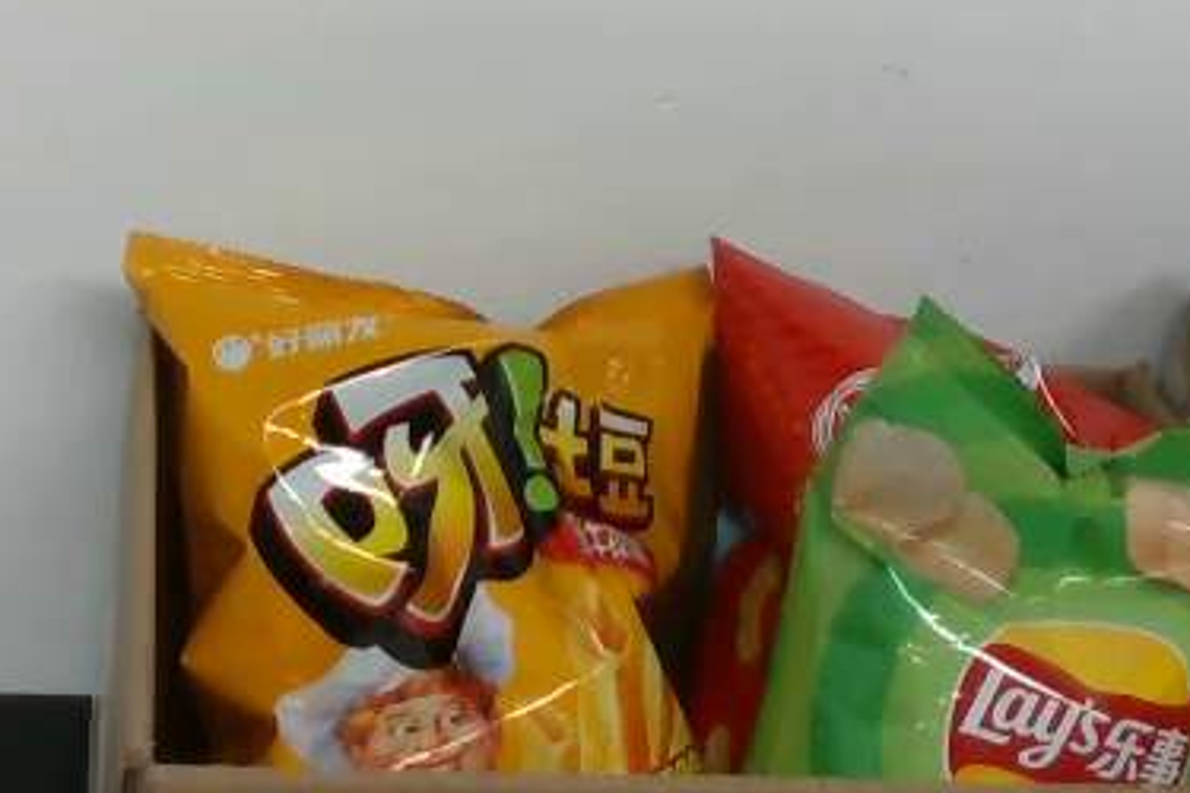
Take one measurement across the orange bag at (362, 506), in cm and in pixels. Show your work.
Actual span ≈ 14.6 cm
Edge pixels: (186, 500), (687, 518)
Apparent span = √((687 - 186)² + (518 - 500)²) = 501 px
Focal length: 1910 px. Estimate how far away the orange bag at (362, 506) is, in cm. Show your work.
Depth = focal length · actual span / apparent span = 1910 · 14.6 / 501 = 55.7 cm
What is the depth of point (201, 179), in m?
0.562
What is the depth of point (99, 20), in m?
0.537
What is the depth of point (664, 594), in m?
0.561
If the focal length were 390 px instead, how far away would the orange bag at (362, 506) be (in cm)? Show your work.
Depth = focal length · actual span / apparent span = 390 · 14.6 / 501 = 11.4 cm
